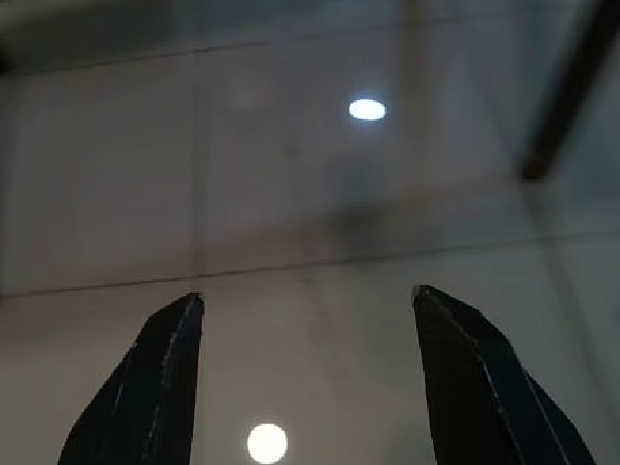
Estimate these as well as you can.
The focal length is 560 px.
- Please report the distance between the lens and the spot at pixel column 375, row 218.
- 0.924m
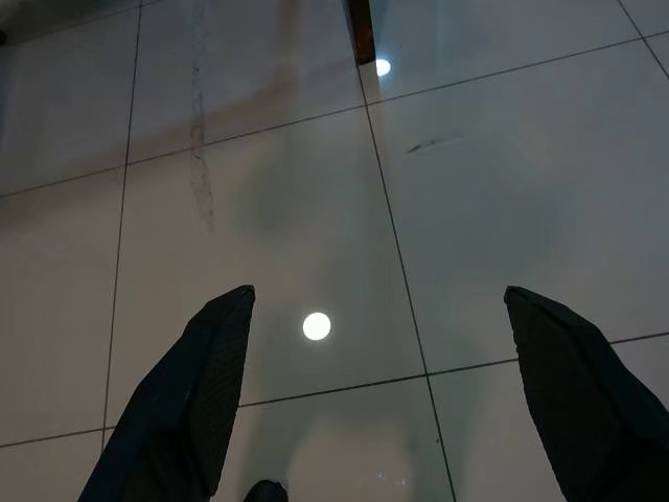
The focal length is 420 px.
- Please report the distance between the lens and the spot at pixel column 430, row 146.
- 0.826m
